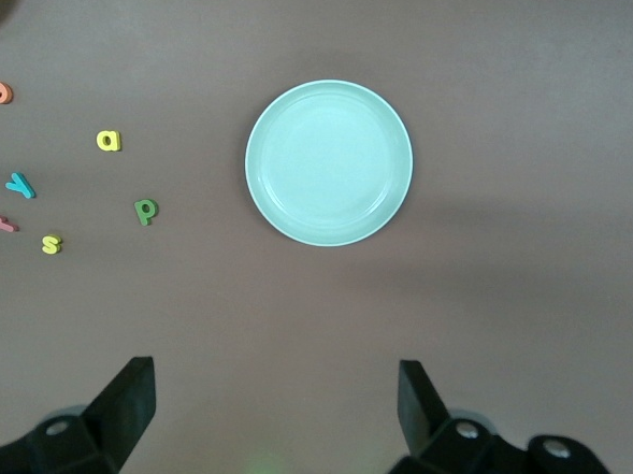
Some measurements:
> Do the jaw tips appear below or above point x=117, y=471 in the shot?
The jaw tips appear above point x=117, y=471 in the shot.
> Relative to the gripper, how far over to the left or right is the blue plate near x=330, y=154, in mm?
Roughly 42 mm to the right.
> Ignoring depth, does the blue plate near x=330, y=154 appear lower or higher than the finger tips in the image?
In the image, the blue plate near x=330, y=154 appears higher than the finger tips.
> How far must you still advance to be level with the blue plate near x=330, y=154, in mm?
360 mm more.
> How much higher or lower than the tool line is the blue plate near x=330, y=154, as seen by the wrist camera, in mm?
It's 97 mm up.
